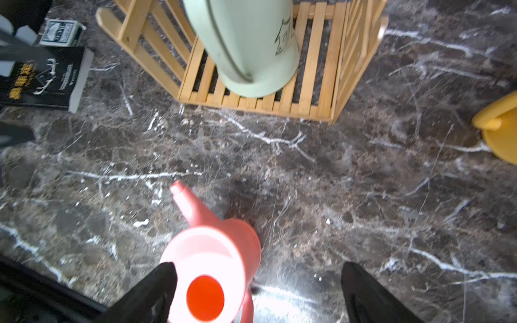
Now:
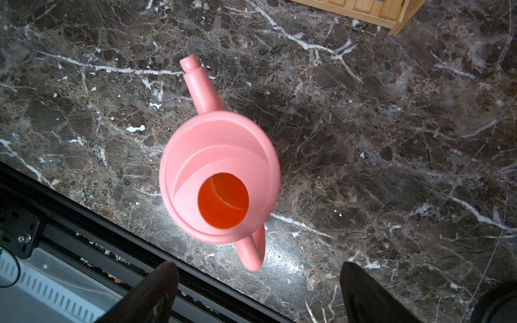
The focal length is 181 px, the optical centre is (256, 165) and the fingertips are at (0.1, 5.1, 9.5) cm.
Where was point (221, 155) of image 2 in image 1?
[203, 260]
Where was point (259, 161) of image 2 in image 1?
[231, 264]
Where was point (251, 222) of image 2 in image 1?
[228, 313]
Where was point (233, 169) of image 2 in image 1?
[212, 271]
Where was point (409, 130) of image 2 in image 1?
[362, 195]
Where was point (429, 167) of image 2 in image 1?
[386, 224]
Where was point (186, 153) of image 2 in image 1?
[178, 259]
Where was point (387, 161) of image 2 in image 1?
[349, 224]
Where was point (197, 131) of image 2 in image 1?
[186, 243]
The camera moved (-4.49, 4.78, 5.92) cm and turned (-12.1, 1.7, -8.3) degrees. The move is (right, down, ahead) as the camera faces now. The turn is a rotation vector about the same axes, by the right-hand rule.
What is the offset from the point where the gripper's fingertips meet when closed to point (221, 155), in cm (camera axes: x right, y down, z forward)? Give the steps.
Match in image 1: (203, 260)
Lens distortion: small, but non-square pixels can throw off triangulation
Depth by eye ≈ 13.3 cm
Right of the camera = (x - centre x) × depth / focal length = (221 - 256) × 13.3 / 181 = -2.6 cm
Down from the camera = (y - centre y) × depth / focal length = (155 - 165) × 13.3 / 181 = -0.7 cm
Offset = (right, down, depth) - fingertips = (-2.6, -0.7, 13.3) - (0.1, 5.1, 9.5) = (-2.7, -5.8, 3.8) cm
Between the fingers? no
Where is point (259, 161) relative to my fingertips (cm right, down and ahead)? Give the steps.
Match in image 1: (231, 264)
Lens distortion: small, but non-square pixels can throw off triangulation
Depth by eye ≈ 13.0 cm
Right of the camera = (x - centre x) × depth / focal length = (259 - 256) × 13.0 / 181 = 0.2 cm
Down from the camera = (y - centre y) × depth / focal length = (161 - 165) × 13.0 / 181 = -0.3 cm
Offset = (right, down, depth) - fingertips = (0.2, -0.3, 13.0) - (0.1, 5.1, 9.5) = (0.1, -5.4, 3.5) cm
Between the fingers? no
